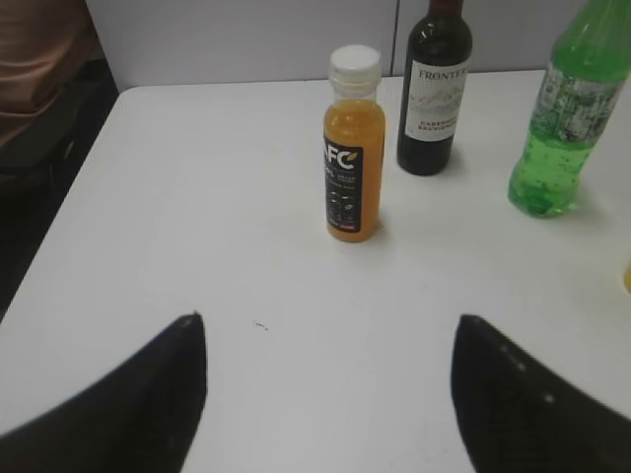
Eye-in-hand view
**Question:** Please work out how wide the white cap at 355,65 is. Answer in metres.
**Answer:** 0.037m

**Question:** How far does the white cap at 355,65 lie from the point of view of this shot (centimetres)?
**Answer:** 34.8cm

